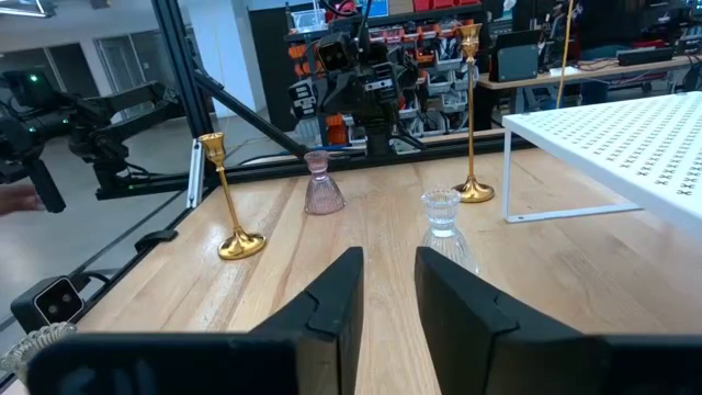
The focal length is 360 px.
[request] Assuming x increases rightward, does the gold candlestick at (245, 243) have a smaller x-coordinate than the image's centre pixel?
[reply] Yes.
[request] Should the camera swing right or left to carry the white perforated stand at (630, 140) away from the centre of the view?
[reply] Left.
